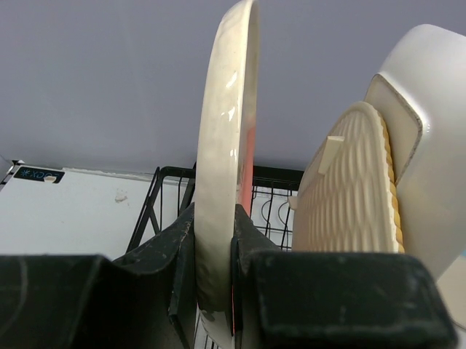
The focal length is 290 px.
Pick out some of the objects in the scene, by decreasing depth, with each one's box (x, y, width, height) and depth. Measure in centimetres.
- black wire dish rack: [127, 165, 177, 184]; 64.5 cm
- beige ribbed round object: [292, 102, 112, 150]; 19.2 cm

